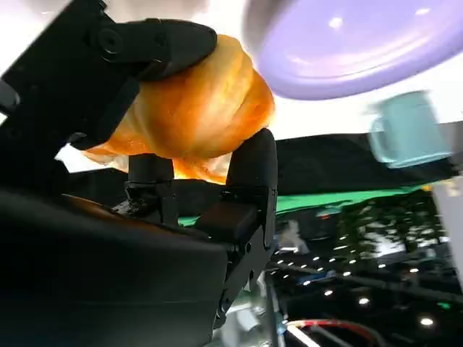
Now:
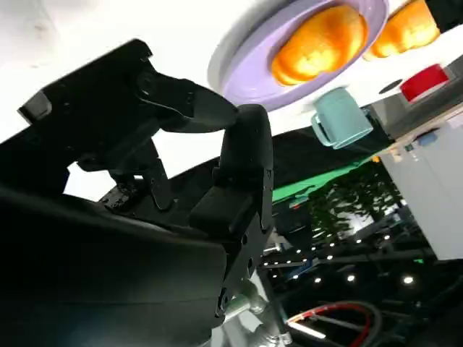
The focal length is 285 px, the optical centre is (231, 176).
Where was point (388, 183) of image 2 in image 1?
[432, 216]
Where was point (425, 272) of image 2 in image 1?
[448, 318]
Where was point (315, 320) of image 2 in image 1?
[315, 331]
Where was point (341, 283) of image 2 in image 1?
[352, 302]
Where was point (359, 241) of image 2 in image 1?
[382, 266]
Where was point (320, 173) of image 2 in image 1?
[362, 190]
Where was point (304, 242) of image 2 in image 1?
[324, 252]
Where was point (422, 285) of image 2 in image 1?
[441, 331]
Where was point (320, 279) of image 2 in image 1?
[330, 292]
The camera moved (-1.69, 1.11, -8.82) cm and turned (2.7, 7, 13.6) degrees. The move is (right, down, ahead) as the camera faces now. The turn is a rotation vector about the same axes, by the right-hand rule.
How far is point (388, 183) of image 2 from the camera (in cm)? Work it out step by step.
Match in image 1: (432, 216)
Lens distortion: small
With the camera's turn undone = (432, 216) rotated by (-2.7, -7, -13.6) degrees = (390, 185)
Shift in x = 390 − 388 = 2 px, too small to triangulate
Depth ≈ 406.0 cm
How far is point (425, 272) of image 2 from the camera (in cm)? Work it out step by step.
Match in image 1: (448, 318)
Lens distortion: small
With the camera's turn undone = (448, 318) rotated by (-2.7, -7, -13.6) degrees = (427, 274)
Shift in x = 427 − 425 = 2 px, too small to triangulate
Depth ≈ 408.8 cm
